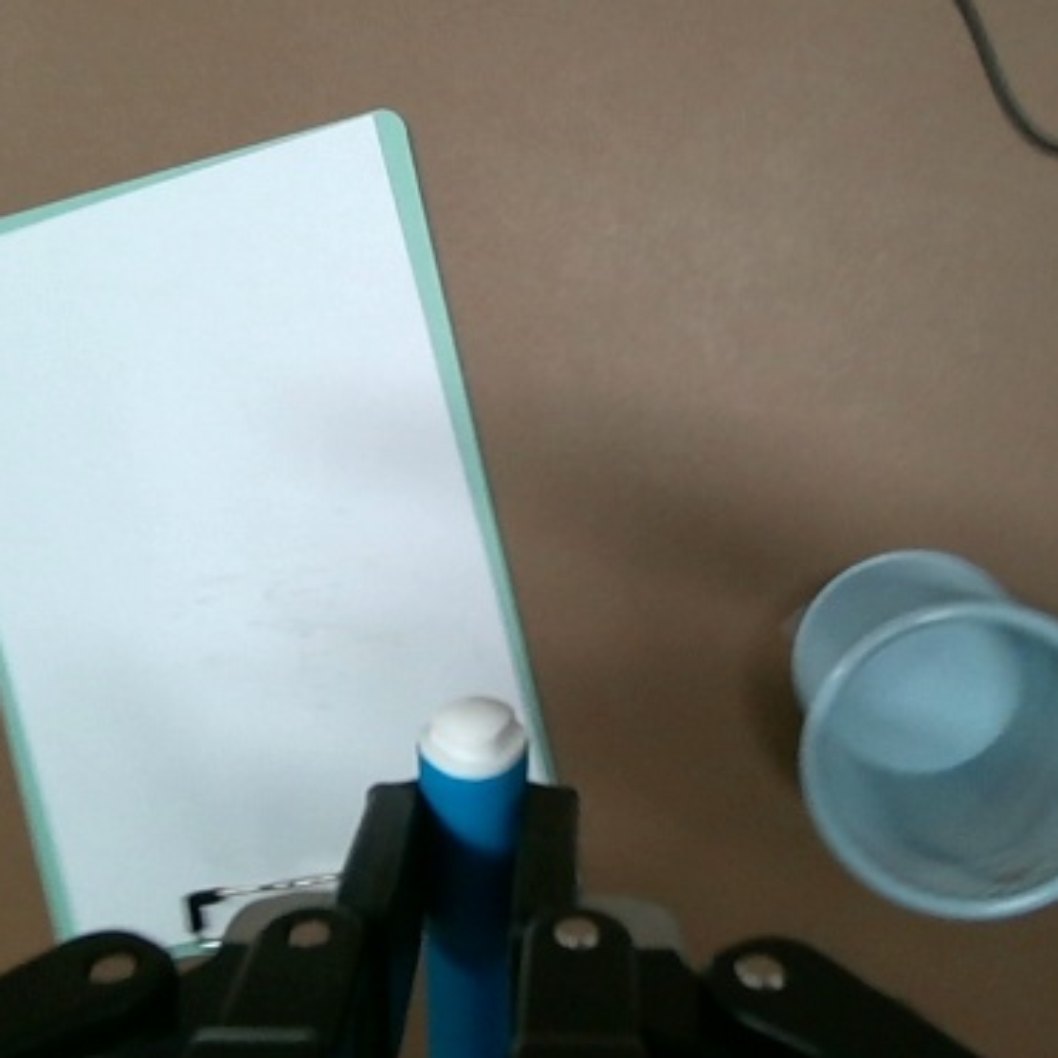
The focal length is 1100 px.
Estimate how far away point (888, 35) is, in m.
0.385
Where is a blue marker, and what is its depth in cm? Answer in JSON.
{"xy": [470, 752], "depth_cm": 14.9}
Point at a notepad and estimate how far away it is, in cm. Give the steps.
Location: (197, 396)
Edges: (146, 179), (310, 871)
Apparent span = √((310 - 146)² + (871 - 179)²) = 711 px
Actual span ≈ 28.1 cm
Distance from the camera = focal length × actual span / apparent span = 1100 × 28.1 / 711 = 43.5 cm
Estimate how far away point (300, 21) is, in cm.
41.8
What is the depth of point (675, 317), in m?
0.403
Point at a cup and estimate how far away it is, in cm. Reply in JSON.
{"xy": [976, 763], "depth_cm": 38.3}
